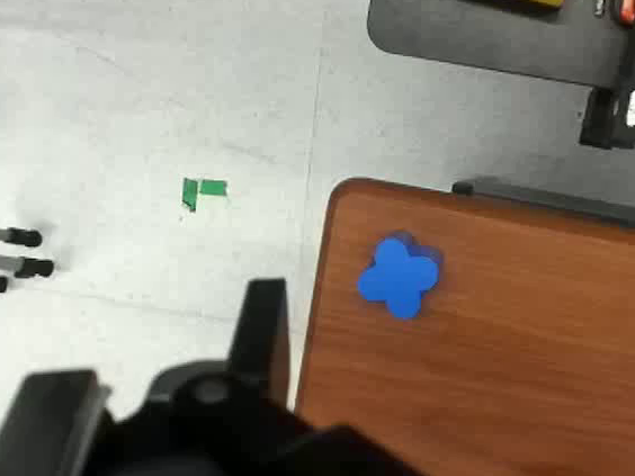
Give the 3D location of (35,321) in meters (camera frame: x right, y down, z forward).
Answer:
(-0.471, 0.139, 1.423)

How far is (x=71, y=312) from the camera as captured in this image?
4.610ft

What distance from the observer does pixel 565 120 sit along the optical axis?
3.784ft

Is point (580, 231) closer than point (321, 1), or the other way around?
point (580, 231)

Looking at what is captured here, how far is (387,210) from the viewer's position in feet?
1.56

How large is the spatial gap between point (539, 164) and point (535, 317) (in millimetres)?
751

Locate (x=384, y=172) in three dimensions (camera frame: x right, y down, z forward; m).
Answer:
(0.102, -0.099, 1.238)

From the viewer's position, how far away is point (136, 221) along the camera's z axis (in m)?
1.35

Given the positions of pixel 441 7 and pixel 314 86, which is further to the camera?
pixel 314 86

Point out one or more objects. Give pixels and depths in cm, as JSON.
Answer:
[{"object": "table", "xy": [570, 376], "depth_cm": 46.5}]

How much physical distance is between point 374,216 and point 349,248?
2.4 centimetres

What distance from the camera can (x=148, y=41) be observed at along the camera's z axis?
51.42 inches

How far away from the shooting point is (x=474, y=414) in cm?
48.3

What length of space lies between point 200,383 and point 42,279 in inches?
53.83

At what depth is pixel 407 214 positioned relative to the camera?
474mm

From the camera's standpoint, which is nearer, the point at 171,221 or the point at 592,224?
the point at 592,224

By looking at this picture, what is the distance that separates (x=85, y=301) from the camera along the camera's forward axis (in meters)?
1.40

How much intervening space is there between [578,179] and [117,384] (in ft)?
2.66
